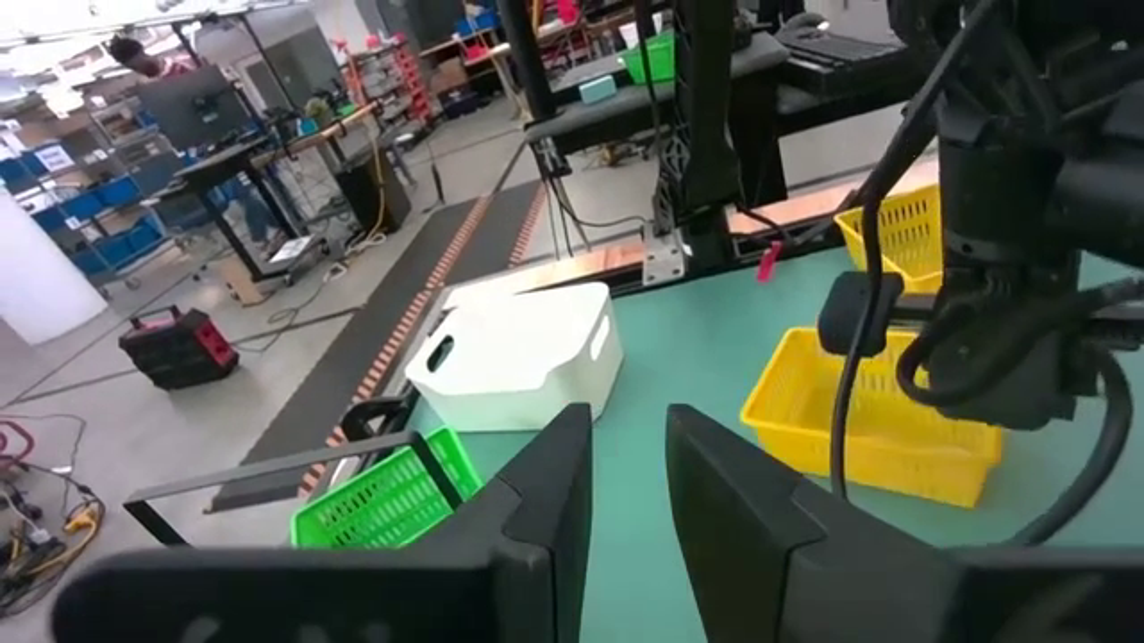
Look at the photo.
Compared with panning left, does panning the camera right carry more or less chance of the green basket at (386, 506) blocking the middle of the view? less
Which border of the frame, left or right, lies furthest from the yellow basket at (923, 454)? left
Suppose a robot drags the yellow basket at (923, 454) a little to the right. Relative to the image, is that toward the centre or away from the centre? away from the centre
